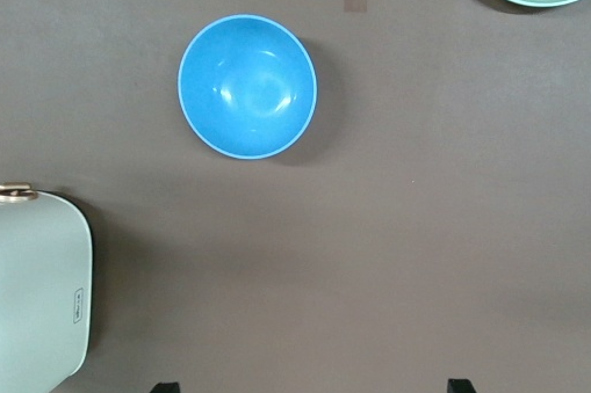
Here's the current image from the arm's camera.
Planning a pinch grasp on the blue bowl: how wide is it? Tell me briefly.
Approximately 134 millimetres.
depth of the blue bowl
Tell me briefly.
Roughly 472 millimetres.
